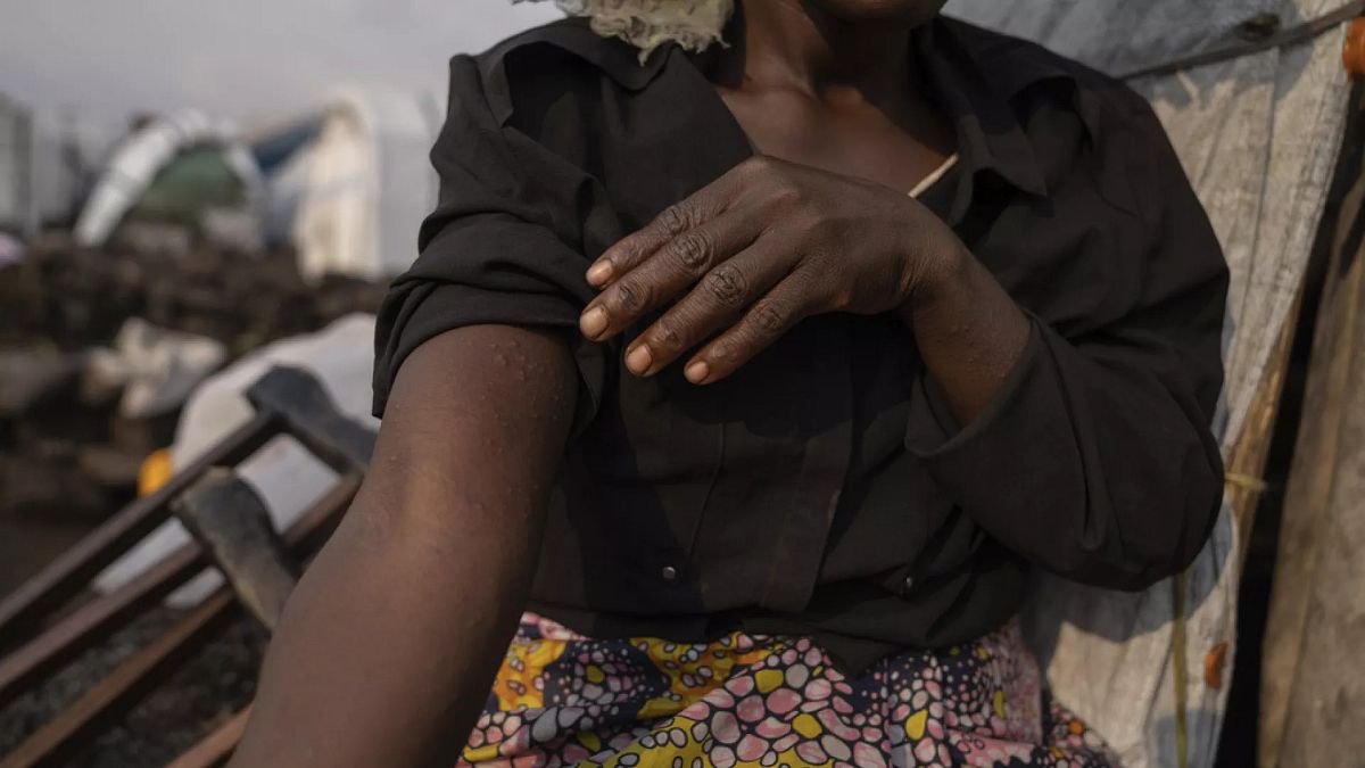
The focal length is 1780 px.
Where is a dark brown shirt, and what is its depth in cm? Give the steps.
Location: (840, 388)
Edge pixels: (403, 279), (1208, 422)
Apparent size = sqrt((1208 - 403)^2 + (422 - 279)^2) = 818 px
True size: about 47.0 cm
Depth = focal length * true size / apparent size = 1780 * 47.0 / 818 = 102.3 cm
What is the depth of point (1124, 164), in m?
1.12
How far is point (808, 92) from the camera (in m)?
1.10
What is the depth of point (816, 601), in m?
1.03
